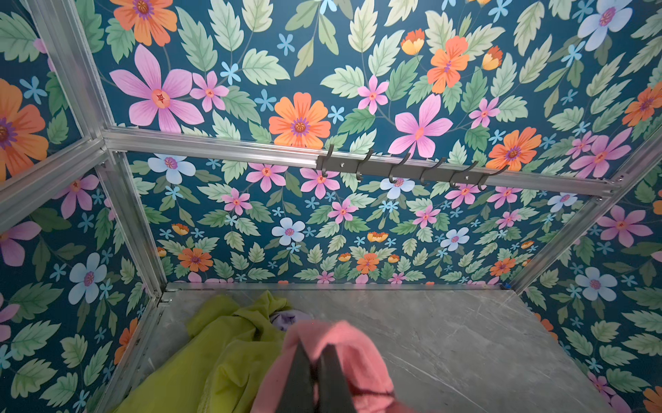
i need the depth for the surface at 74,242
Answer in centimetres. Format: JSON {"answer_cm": 39.9}
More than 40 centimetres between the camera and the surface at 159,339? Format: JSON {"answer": true}
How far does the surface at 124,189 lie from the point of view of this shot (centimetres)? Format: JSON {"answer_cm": 46.9}
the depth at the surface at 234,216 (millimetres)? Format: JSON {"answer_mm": 563}
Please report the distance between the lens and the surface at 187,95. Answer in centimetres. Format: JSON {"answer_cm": 40.3}
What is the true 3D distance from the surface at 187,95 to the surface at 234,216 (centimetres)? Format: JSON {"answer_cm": 25.9}
